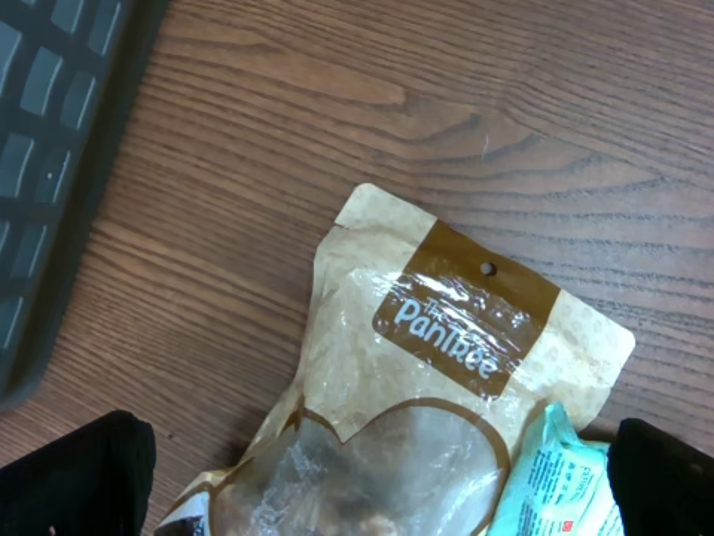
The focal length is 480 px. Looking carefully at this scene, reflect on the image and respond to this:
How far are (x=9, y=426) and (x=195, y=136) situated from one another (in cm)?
20.0

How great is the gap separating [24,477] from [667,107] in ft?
0.89

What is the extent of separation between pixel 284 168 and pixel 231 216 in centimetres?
3.9

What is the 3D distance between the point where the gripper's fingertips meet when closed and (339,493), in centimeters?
13.9

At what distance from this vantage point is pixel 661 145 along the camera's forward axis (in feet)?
0.74

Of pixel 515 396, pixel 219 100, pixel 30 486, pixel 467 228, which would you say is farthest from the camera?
pixel 219 100

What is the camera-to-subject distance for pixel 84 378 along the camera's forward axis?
277mm

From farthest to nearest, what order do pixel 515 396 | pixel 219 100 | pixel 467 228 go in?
pixel 219 100 > pixel 467 228 > pixel 515 396

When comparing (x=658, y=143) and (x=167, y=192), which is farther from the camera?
(x=167, y=192)

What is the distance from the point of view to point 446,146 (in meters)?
0.24

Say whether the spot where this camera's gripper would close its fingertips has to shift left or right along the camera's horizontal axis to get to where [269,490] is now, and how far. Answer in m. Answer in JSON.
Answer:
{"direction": "left", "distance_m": 0.040}

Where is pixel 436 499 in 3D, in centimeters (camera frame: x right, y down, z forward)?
(3.7, 10.7, 22.1)

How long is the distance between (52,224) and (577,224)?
25.2 centimetres

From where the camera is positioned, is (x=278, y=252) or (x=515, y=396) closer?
(x=515, y=396)

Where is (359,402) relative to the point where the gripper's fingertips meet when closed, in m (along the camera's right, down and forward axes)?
(-0.002, 0.027, 0.122)

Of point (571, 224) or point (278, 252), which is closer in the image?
point (571, 224)

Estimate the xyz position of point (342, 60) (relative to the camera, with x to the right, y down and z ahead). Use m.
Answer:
(-0.007, -0.109, 0.254)

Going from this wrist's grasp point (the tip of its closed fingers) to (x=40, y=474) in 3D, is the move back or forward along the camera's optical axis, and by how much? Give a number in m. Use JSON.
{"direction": "back", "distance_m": 0.025}

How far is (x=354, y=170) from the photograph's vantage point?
0.25m

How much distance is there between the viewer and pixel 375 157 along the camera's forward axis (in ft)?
0.82

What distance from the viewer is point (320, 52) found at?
256mm

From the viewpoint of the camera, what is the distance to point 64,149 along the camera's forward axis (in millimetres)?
223

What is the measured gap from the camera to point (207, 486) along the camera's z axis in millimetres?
226

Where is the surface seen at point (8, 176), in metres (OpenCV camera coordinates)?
(-0.140, -0.037, 0.198)

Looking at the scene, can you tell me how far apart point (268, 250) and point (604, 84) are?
188 mm

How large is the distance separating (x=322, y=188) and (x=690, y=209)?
0.18 m

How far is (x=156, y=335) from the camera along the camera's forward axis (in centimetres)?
27.0
